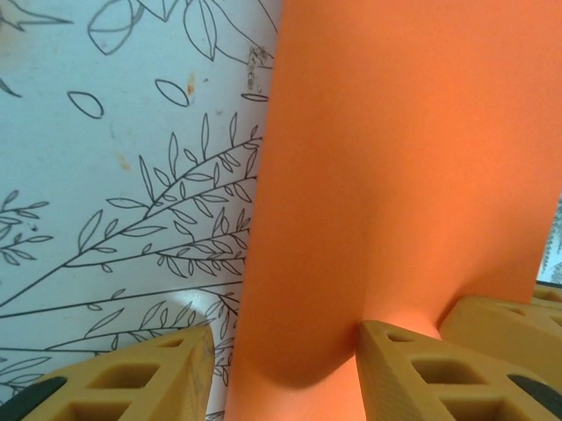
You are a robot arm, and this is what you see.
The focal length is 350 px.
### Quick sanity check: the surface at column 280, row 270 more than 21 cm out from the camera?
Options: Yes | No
No

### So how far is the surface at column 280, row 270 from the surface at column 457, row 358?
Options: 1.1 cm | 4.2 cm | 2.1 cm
4.2 cm

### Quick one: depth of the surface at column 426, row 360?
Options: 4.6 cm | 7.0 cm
7.0 cm

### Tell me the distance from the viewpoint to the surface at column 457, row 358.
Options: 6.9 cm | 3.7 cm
6.9 cm

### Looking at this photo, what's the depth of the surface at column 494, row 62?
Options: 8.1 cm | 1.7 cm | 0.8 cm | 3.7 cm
8.1 cm

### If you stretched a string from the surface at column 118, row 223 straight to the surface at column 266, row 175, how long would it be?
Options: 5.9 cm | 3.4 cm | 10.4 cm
3.4 cm

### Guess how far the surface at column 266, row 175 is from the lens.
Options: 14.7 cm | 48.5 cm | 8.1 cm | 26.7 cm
8.1 cm

